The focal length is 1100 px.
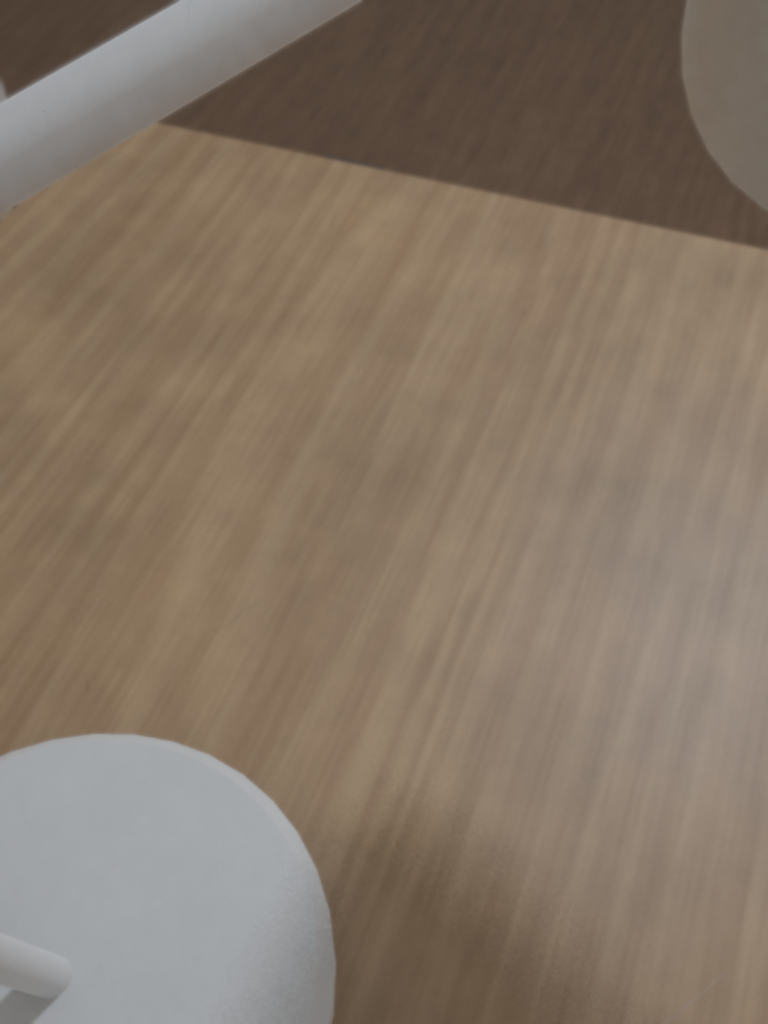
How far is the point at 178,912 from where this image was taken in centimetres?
33.4

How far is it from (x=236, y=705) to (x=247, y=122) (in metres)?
1.834

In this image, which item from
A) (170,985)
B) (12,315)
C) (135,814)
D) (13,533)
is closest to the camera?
(170,985)

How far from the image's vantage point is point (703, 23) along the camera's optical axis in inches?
10.05

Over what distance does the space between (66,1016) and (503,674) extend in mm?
184

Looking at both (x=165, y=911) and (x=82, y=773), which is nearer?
(x=165, y=911)

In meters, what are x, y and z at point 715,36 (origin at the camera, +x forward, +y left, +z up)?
(0.249, -0.075, 0.108)

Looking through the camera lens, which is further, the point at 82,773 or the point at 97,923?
the point at 82,773

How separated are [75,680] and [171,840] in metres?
0.086

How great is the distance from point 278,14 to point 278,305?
15.49 inches

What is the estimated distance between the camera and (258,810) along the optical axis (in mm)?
354

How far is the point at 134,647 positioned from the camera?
41.5 cm

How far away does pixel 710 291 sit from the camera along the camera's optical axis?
1.790ft

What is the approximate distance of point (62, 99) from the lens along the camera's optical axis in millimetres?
144

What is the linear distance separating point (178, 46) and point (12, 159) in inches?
1.06

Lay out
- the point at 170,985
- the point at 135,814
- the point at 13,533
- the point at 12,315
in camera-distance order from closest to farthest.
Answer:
the point at 170,985
the point at 135,814
the point at 13,533
the point at 12,315

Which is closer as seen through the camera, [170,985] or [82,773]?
[170,985]

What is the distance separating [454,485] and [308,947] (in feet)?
0.672

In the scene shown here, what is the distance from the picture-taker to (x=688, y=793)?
1.234 ft

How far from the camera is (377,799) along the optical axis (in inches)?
14.79

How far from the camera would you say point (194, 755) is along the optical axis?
36.9 centimetres

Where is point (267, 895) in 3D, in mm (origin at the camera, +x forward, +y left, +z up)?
(337, 36, -118)

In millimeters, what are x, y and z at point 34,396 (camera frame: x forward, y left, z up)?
(502, 160, 53)
